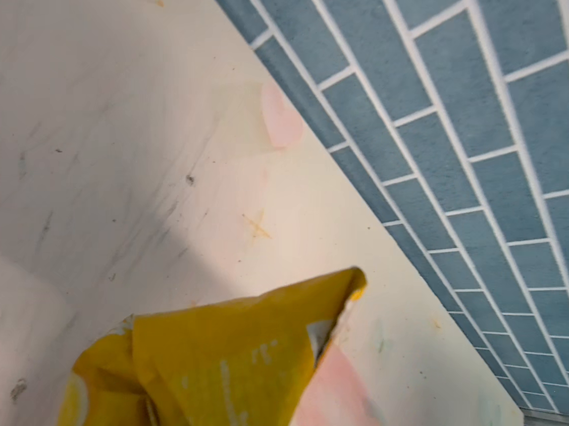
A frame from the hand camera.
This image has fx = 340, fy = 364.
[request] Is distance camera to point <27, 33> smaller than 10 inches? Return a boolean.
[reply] true
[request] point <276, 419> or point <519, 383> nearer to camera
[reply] point <276, 419>
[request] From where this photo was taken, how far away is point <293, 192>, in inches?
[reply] 10.8 inches
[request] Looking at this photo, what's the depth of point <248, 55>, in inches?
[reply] 10.7 inches
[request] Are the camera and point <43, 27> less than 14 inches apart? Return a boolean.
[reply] true
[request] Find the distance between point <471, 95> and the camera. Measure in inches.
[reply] 11.1 inches
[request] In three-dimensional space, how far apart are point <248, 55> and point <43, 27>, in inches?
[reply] 5.7 inches
